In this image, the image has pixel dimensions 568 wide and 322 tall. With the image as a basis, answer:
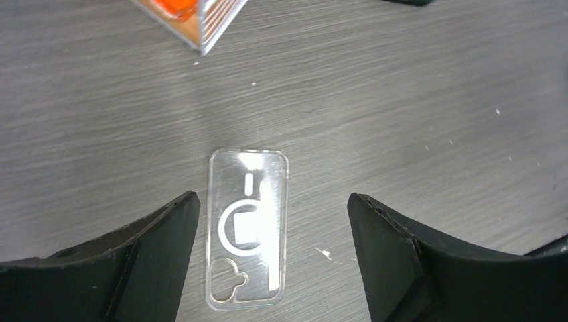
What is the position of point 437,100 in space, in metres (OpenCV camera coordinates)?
(0.178, -0.071, 0.335)

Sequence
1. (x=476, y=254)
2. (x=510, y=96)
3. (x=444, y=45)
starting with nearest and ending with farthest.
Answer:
1. (x=476, y=254)
2. (x=444, y=45)
3. (x=510, y=96)

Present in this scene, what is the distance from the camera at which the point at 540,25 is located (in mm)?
371

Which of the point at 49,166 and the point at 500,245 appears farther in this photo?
the point at 500,245

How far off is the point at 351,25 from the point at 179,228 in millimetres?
279

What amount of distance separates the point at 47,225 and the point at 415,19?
16.42 inches

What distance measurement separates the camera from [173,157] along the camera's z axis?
26.4 centimetres

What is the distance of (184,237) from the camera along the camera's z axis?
0.402 feet

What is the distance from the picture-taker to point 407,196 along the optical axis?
1.077ft

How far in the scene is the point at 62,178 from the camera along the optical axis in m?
0.24

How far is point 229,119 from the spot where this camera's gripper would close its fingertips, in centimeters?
14.8

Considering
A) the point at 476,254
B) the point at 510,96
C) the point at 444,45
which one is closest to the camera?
the point at 476,254

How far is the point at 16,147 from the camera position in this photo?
23.4cm

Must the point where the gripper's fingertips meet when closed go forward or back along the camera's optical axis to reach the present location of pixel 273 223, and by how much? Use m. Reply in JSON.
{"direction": "forward", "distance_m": 0.140}

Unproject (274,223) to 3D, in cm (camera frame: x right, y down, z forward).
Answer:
(-1.0, 6.2, 28.9)

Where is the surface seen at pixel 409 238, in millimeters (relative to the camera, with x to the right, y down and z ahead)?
(37, 23, 85)

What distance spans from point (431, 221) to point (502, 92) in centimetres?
18.7

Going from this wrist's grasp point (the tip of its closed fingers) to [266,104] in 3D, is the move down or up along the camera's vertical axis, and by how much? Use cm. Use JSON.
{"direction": "up", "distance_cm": 7.5}

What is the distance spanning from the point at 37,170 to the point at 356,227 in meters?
0.26

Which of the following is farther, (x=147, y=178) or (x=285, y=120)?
(x=285, y=120)

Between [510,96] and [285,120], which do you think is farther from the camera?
[510,96]

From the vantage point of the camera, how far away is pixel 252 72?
0.28 metres

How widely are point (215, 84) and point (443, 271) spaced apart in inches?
9.80

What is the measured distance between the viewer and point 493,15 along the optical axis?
0.35 metres

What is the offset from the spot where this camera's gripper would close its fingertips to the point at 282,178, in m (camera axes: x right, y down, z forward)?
(0.002, -0.001, 0.141)

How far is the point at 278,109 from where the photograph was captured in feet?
0.94

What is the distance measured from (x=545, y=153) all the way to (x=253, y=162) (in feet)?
1.28
